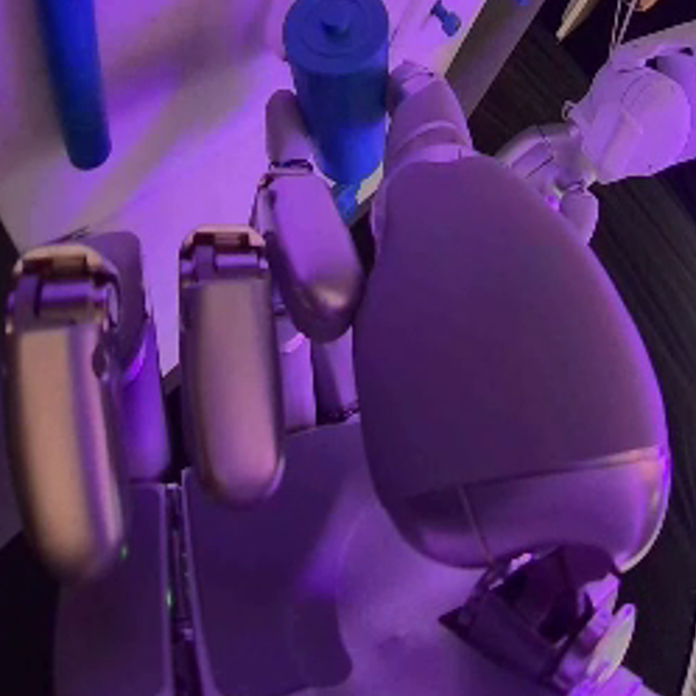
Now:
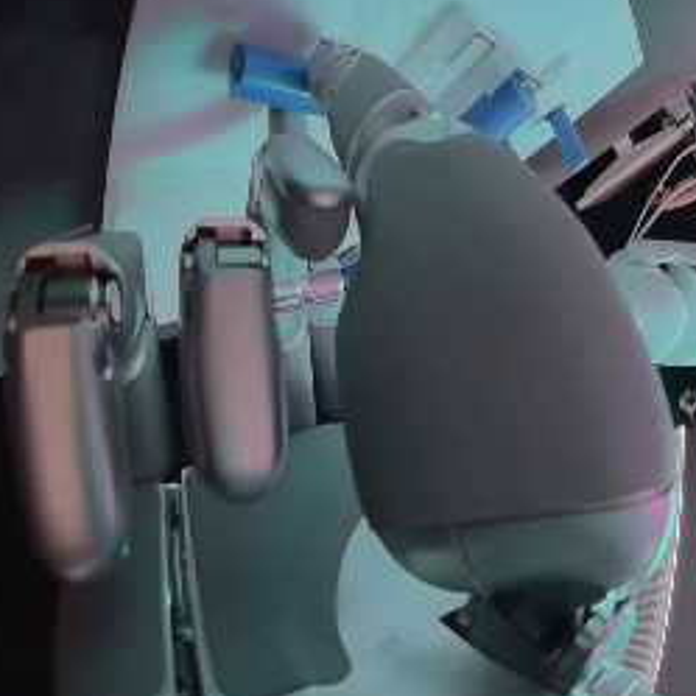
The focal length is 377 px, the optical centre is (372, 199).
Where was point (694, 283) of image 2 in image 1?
[688, 68]
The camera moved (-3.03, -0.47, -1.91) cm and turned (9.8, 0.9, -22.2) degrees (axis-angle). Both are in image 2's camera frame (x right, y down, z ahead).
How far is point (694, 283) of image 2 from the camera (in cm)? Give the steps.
In image 1: (688, 68)
Lens distortion: too large to triangulate
Depth ~ 31.5 cm
